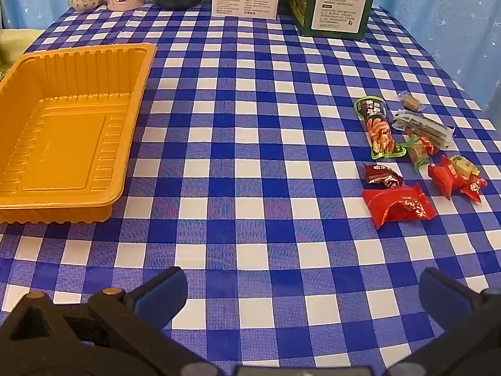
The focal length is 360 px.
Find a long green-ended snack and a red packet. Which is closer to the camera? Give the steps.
Long green-ended snack: pixel (377, 127), depth ≈ 44.6 cm
Red packet: pixel (399, 207), depth ≈ 35.8 cm
Depths: 35.8 < 44.6
Answer: red packet
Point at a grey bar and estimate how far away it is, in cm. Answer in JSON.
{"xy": [423, 125], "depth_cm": 46.7}
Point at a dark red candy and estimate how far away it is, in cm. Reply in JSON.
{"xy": [380, 176], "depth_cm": 39.7}
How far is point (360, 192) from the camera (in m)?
0.396
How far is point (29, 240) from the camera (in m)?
0.273
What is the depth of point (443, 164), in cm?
42.7
